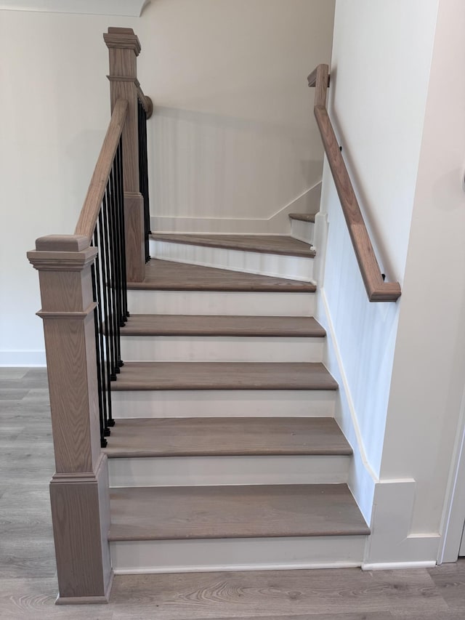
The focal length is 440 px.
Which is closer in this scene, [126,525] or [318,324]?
[126,525]

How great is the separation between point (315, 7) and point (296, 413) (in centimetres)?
269

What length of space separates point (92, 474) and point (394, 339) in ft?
3.50

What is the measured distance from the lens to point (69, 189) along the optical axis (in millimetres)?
3082

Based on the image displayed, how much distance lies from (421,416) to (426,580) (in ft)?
2.02

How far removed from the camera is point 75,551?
1418 millimetres

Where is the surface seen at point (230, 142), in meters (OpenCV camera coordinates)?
(-0.01, -1.18, 3.09)

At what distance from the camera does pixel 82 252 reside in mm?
1193

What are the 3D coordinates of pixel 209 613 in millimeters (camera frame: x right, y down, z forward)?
(-75, 991, 1427)

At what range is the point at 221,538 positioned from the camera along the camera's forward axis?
155 cm

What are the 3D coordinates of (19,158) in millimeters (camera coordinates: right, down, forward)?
(-1470, -1050, 3018)

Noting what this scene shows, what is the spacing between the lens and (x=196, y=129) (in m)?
3.06

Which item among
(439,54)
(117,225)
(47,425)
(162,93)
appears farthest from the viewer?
(162,93)

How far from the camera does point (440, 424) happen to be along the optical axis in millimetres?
1535

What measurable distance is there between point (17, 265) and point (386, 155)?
2.73 m

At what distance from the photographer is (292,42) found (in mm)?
2967

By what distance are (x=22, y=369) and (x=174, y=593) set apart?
2.36 metres

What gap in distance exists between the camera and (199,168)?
10.2ft

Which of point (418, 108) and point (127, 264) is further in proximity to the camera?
point (127, 264)

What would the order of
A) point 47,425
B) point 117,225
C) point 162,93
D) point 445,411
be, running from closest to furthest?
1. point 445,411
2. point 117,225
3. point 47,425
4. point 162,93

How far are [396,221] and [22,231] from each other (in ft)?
8.82

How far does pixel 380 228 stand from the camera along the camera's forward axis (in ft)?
5.06

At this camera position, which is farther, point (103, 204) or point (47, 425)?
point (47, 425)
